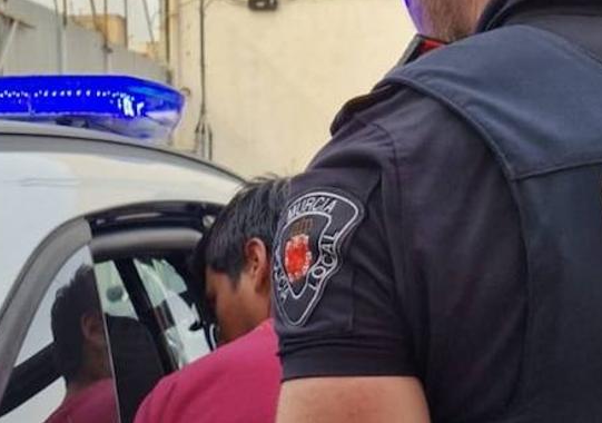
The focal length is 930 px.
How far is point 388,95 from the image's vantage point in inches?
35.9

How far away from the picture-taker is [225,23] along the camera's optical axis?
12404mm

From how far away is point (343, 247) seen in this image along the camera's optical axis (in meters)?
0.83

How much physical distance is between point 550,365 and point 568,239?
0.11 m

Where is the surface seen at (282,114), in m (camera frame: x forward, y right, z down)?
(12.54, -0.26, -1.30)

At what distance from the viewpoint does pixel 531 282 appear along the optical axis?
812mm

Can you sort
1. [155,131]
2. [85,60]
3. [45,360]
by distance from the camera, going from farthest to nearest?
[85,60] → [155,131] → [45,360]

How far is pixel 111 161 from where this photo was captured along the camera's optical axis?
153 centimetres

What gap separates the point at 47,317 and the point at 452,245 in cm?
51

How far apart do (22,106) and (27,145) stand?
642mm

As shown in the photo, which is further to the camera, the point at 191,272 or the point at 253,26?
the point at 253,26

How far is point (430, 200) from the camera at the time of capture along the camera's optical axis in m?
0.83

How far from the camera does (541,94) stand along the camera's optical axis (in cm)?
88

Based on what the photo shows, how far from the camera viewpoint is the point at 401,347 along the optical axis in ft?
2.68

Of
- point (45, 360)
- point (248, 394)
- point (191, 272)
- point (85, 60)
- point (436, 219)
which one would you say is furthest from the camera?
point (85, 60)

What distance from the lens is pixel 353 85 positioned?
40.4 feet

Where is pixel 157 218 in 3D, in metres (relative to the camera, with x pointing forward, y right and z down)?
(1.61, -0.25, 0.01)

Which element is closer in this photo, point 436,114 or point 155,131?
point 436,114

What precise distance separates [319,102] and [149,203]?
11.0 meters

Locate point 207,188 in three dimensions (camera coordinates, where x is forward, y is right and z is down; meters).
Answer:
(1.87, -0.19, -0.05)

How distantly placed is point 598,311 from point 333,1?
11.7m

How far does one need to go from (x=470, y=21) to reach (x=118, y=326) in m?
1.22
